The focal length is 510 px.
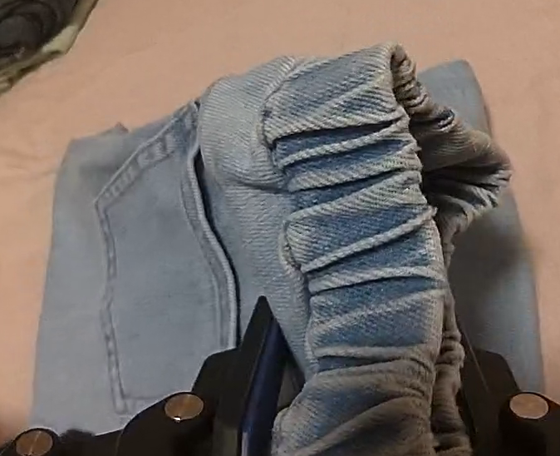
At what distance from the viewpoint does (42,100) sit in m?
0.472

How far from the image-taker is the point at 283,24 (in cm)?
31.0

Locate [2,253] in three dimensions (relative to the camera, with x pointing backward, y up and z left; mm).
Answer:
(-360, -24, 219)

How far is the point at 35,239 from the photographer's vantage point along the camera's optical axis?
340 millimetres

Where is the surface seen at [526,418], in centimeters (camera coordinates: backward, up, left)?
(-7.1, -3.2, -3.8)

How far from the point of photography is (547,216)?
0.533ft

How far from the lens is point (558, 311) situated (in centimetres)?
14.5

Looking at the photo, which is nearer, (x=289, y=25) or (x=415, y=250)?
(x=415, y=250)

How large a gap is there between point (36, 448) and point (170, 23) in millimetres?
391

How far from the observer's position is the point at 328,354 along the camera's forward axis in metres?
0.091

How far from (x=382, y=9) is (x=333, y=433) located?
0.248 m

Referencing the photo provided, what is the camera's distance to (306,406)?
89 millimetres

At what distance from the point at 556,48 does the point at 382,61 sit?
0.146 m

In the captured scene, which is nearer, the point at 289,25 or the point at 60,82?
the point at 289,25

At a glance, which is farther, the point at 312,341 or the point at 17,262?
the point at 17,262

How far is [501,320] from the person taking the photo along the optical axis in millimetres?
152

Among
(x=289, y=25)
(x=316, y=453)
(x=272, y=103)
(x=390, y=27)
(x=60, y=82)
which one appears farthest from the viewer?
(x=60, y=82)

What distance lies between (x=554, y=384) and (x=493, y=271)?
4.4 cm

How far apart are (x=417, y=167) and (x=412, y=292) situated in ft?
0.081

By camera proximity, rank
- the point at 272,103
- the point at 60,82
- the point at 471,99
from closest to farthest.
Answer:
the point at 272,103 < the point at 471,99 < the point at 60,82

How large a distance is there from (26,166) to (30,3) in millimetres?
215

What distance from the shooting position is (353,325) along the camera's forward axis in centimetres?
9.3

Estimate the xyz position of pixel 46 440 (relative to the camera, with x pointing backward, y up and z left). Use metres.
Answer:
(-0.077, -0.037, 0.041)
